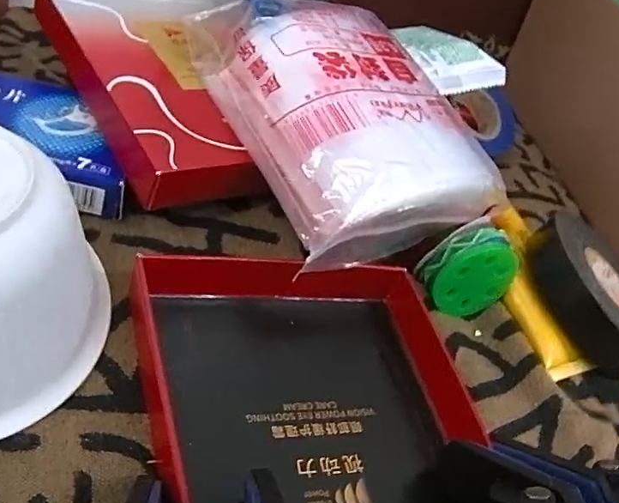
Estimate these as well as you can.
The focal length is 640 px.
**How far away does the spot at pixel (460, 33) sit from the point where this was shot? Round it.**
44 cm

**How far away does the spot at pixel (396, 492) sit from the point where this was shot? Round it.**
17 cm

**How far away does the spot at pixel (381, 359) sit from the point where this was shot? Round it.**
21 cm

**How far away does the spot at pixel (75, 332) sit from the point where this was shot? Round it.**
17 cm

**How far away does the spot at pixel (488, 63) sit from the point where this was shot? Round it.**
32 cm

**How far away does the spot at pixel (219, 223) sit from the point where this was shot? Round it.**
24 cm

